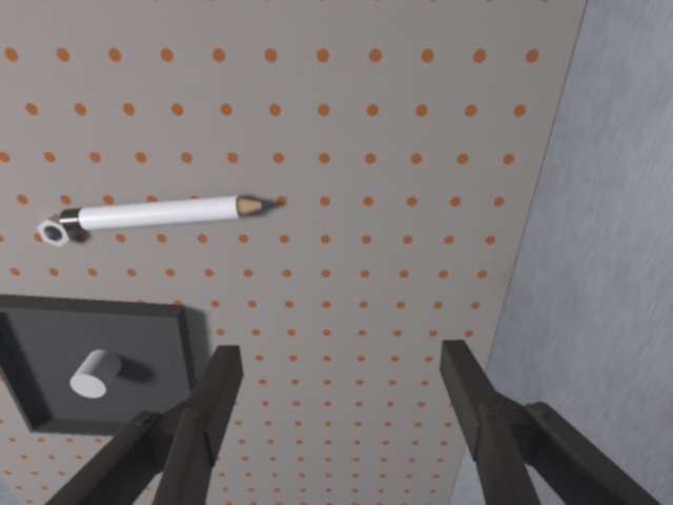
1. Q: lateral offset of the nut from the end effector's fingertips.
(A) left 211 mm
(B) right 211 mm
(A)
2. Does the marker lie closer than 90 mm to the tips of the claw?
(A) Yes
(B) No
(B)
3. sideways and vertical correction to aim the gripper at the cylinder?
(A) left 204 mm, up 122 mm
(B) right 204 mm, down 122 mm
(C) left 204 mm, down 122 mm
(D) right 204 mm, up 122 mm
(C)
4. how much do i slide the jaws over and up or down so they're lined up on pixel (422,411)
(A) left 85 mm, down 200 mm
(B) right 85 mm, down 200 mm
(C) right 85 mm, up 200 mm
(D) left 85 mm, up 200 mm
(B)
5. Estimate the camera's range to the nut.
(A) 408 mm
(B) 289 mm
(B)
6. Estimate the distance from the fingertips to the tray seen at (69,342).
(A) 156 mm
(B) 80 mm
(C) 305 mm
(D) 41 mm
(C)
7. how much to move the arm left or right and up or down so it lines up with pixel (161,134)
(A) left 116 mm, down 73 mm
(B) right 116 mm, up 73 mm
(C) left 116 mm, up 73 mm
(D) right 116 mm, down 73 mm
(C)
